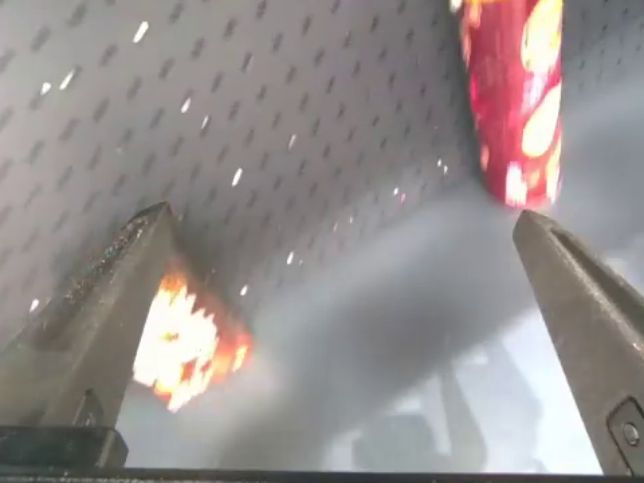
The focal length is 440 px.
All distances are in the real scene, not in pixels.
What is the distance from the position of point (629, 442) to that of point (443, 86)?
368 mm

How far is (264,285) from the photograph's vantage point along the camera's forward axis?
433 mm

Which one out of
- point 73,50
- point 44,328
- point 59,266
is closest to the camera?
point 44,328

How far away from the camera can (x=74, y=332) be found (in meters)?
0.076

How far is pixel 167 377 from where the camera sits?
0.377m

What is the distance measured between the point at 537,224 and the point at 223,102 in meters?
0.264

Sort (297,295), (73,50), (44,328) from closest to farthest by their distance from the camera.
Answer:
(44,328), (73,50), (297,295)

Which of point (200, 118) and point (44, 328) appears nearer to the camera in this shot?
point (44, 328)

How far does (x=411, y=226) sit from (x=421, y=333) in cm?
12.2

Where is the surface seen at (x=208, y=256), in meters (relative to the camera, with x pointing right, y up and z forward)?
(-0.100, -0.013, 0.387)

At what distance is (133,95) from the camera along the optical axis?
290 millimetres

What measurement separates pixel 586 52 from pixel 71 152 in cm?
48.8

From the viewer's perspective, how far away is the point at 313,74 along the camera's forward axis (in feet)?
1.119

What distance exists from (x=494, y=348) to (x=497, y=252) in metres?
0.093

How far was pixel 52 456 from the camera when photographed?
59 mm

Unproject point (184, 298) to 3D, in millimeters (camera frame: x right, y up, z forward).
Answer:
(-107, -44, 341)

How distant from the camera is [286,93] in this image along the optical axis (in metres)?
0.340

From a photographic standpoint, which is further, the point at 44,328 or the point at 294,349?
the point at 294,349

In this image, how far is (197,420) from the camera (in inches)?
15.27

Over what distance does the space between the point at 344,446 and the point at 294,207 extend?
20.1 cm

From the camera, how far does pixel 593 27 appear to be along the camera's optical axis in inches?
17.64

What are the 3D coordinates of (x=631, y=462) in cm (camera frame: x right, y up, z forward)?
(5.3, -3.8, 7.7)

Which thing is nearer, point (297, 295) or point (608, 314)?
point (608, 314)
